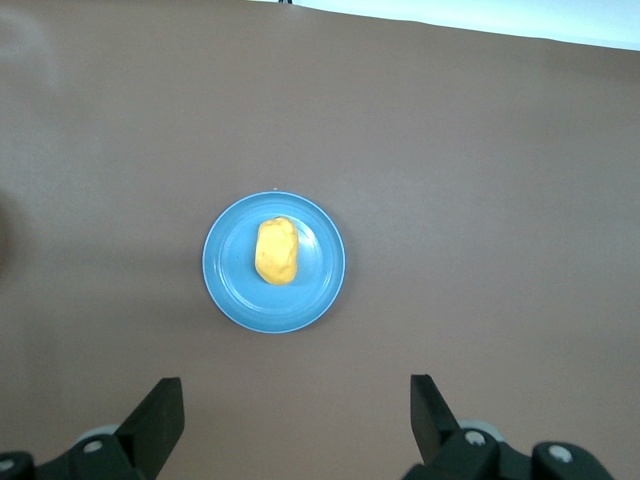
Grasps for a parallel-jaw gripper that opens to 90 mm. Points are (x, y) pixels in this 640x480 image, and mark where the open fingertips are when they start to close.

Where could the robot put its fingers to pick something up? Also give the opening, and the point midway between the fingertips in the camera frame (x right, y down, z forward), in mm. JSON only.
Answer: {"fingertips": [[250, 249], [305, 251]], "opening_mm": 75, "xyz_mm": [-61, 12, 533]}

